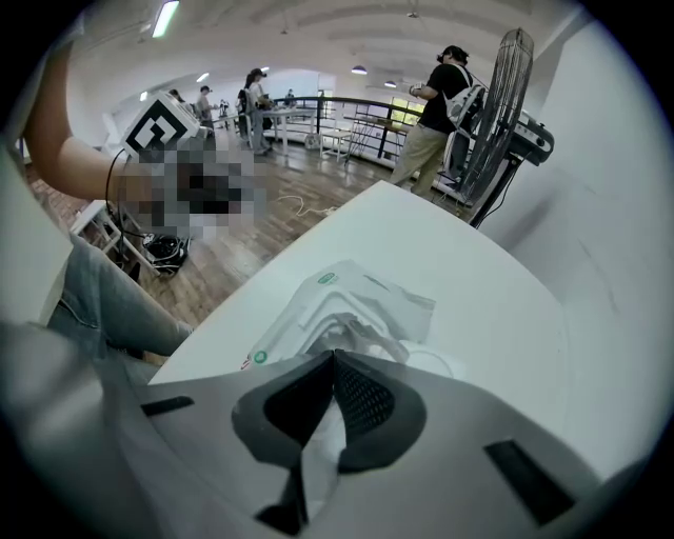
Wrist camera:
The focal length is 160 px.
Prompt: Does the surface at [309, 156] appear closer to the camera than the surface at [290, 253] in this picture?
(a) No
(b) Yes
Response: a

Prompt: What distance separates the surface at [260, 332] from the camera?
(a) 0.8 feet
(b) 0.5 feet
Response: b

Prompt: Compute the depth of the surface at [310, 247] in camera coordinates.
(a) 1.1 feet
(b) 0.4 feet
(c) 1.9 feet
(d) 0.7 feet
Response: d

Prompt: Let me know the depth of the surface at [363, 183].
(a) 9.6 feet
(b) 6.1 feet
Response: b

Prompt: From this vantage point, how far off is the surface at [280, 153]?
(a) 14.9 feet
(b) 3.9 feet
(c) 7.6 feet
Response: c

